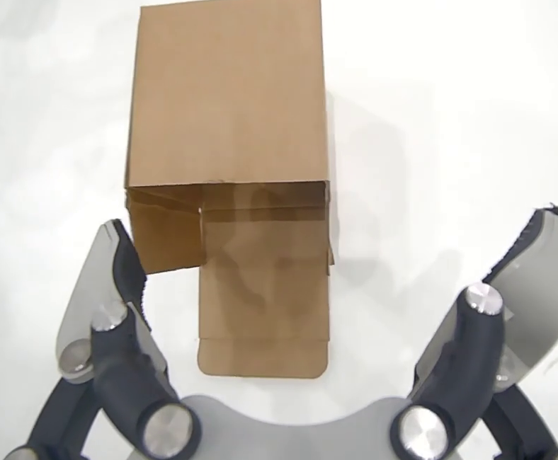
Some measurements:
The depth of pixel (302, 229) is 194 mm.
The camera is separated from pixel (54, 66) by 250 mm.
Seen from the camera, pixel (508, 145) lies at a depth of 190 mm.
